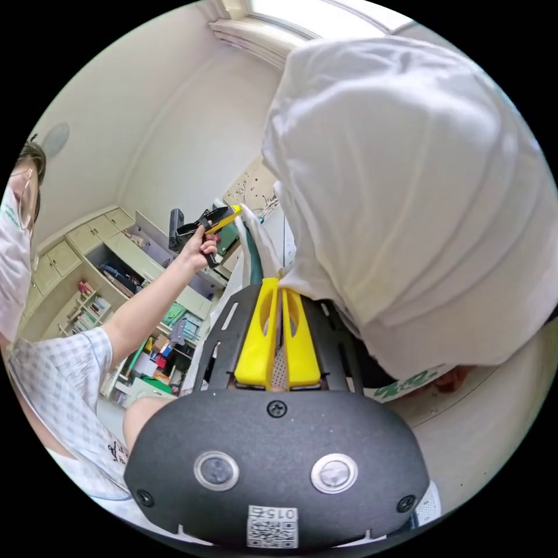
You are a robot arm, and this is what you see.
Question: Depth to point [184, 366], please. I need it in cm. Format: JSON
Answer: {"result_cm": 191.0}

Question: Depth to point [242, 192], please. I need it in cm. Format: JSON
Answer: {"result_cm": 198.2}

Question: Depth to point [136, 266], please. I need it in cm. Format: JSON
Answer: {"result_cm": 184.7}

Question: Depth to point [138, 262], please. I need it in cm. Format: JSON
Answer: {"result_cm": 190.1}

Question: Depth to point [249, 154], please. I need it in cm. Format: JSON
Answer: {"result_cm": 174.3}

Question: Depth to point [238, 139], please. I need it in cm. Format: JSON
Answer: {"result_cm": 162.1}

